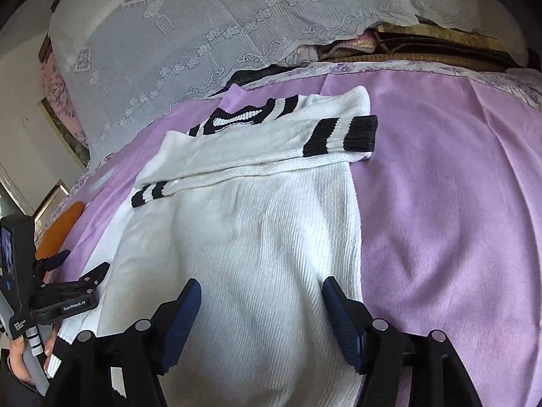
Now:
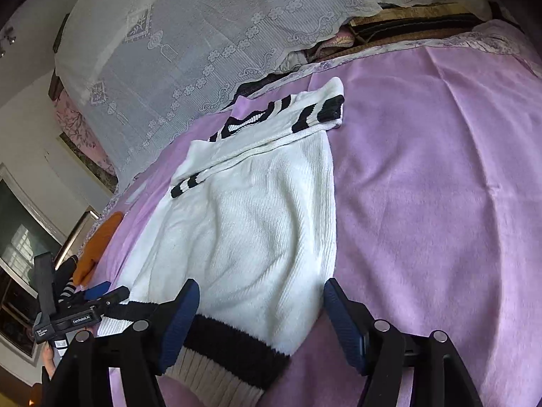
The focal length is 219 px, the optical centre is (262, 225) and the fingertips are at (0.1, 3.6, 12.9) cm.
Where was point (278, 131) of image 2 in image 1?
[280, 148]
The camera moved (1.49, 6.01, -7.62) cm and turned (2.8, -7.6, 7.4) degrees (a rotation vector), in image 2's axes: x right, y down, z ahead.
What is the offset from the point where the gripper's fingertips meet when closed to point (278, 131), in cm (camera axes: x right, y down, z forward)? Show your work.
In image 1: (280, 148)
Lens distortion: too large to triangulate
Depth by eye ≈ 28.7 cm
Right of the camera ≈ 2.2 cm
Down from the camera ≈ -13.1 cm
Offset = (right, down, depth) - fingertips = (2.2, -13.1, 28.7) - (0.1, 3.6, 12.9) = (2.1, -16.7, 15.8) cm
Between the fingers? no
